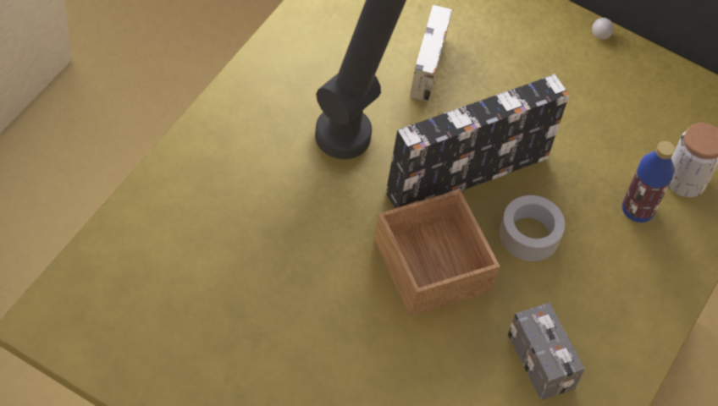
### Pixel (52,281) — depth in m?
From the lens, pixel (52,281) is about 2.47 meters away.

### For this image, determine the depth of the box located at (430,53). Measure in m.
The camera sees the box located at (430,53) at a depth of 2.71 meters.

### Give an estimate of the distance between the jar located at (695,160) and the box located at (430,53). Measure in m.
The straight-line distance between the jar located at (695,160) and the box located at (430,53) is 0.53 meters.

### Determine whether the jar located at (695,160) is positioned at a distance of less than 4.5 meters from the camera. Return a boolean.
true

